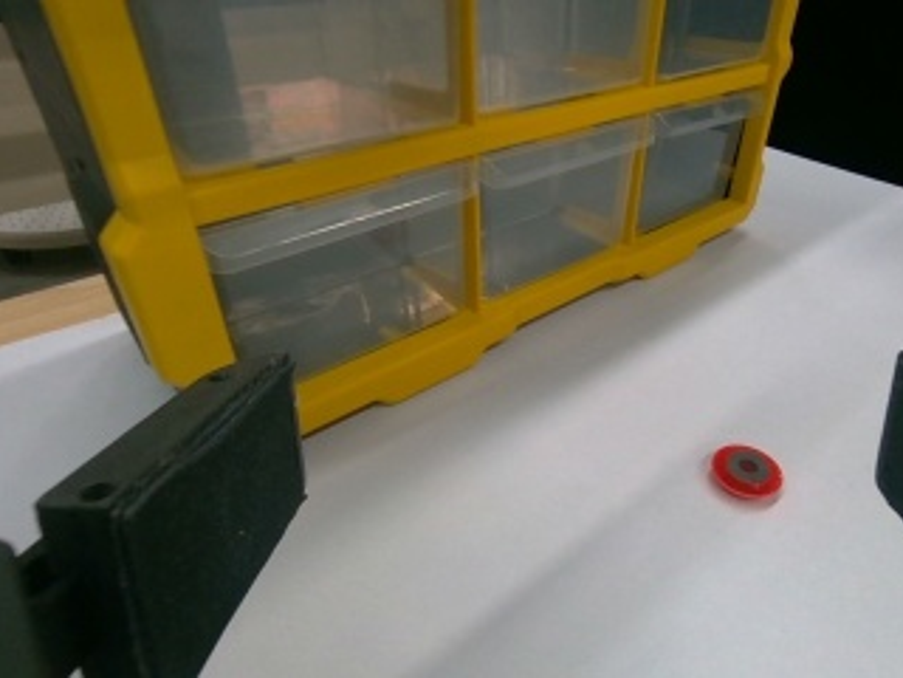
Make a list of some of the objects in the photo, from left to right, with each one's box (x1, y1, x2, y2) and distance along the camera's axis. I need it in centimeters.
- yellow drawer organizer: [40, 0, 796, 432]; 23.9 cm
- red round button: [711, 444, 782, 500]; 25.5 cm

